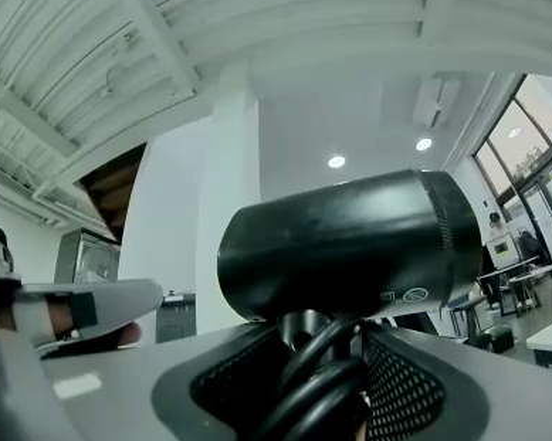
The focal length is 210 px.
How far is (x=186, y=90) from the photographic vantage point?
150.5 centimetres

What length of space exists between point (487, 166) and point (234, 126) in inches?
283.63

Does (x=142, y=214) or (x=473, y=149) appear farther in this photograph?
(x=473, y=149)

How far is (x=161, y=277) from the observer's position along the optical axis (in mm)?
1400

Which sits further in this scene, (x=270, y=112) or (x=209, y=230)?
(x=270, y=112)

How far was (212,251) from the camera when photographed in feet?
2.925

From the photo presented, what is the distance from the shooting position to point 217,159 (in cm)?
109.3

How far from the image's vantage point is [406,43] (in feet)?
3.723

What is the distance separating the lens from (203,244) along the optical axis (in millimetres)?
919

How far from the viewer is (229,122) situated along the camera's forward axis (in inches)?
46.97

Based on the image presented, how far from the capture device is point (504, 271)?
6.340 feet

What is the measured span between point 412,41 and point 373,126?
15.083ft

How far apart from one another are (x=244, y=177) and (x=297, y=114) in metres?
4.827

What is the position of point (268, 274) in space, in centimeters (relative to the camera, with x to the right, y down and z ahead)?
(-0.4, 2.6, 10.3)

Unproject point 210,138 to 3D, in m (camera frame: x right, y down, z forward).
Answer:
(-0.378, -0.460, 1.182)

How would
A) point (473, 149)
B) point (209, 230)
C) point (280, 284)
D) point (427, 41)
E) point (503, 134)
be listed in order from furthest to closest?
1. point (473, 149)
2. point (503, 134)
3. point (427, 41)
4. point (209, 230)
5. point (280, 284)

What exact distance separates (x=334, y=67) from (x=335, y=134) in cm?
461.1
